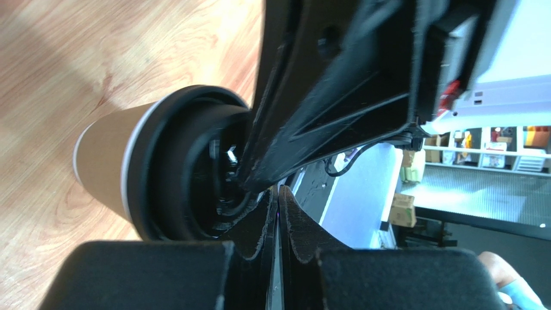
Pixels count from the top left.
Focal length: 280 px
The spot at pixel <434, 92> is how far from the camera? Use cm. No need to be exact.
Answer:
approx. 10 cm
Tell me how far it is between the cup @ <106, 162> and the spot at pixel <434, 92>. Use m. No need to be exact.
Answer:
approx. 0.14 m
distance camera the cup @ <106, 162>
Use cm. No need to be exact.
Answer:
approx. 13 cm
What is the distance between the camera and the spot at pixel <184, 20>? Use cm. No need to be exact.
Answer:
approx. 23 cm
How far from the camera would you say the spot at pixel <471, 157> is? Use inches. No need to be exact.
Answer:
approx. 160 in
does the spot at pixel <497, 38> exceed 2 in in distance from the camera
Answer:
yes
